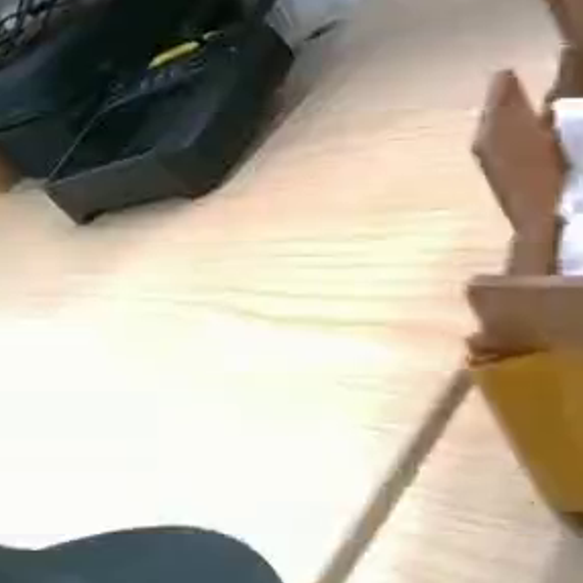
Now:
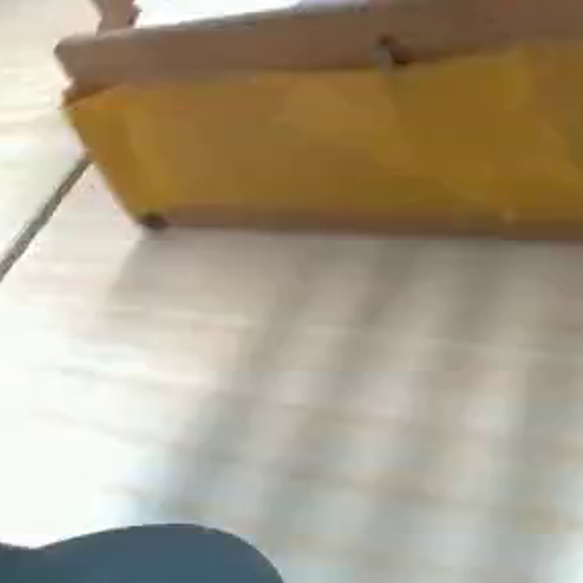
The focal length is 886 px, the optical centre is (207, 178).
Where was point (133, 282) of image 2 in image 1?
out of view
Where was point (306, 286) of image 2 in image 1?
out of view
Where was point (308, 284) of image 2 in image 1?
out of view
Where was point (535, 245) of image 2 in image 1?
out of view
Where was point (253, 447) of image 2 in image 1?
out of view
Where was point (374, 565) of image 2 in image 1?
out of view
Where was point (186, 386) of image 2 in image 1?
out of view
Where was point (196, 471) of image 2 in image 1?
out of view
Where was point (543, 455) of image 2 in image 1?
out of view
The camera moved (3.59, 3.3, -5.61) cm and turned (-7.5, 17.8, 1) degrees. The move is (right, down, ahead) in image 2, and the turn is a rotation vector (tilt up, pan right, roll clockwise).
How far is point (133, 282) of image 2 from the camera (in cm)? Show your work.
In image 1: out of view, so can't triangulate
Depth ≈ 26.1 cm
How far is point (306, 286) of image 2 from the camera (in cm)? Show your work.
In image 1: out of view, so can't triangulate
Depth ≈ 22.9 cm
